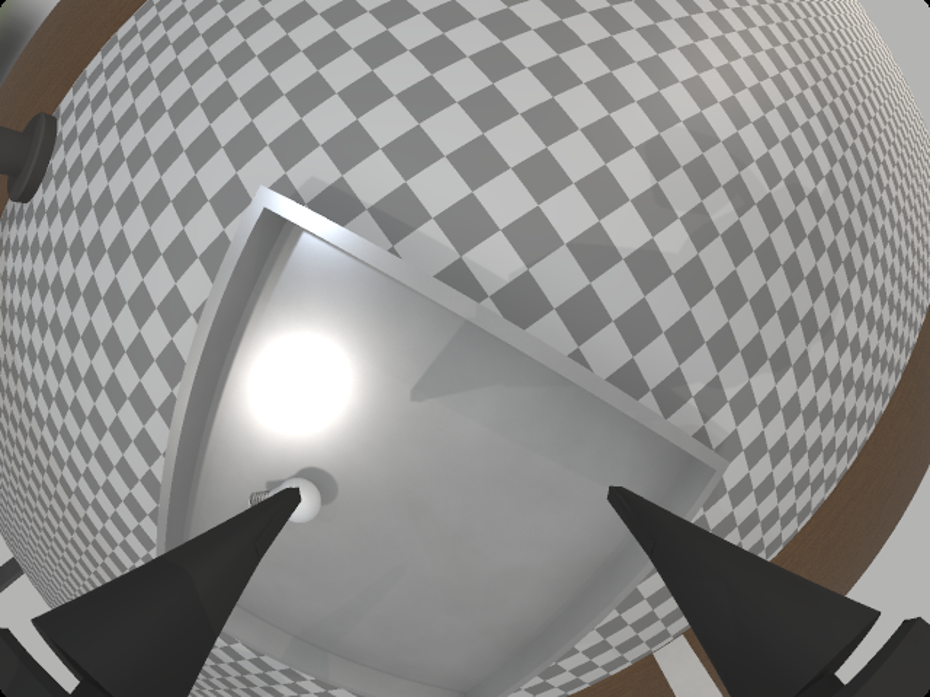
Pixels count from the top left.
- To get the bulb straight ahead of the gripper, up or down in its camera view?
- down
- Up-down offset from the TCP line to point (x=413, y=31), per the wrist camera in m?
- up by 0.216 m
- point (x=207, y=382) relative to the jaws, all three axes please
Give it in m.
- left by 0.127 m; up by 0.024 m; forward by 0.054 m
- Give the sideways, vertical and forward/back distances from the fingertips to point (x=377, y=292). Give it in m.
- left by 0.035 m; up by 0.065 m; forward by 0.066 m
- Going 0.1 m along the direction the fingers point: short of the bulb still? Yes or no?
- no
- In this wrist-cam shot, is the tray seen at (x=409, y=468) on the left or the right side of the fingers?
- left
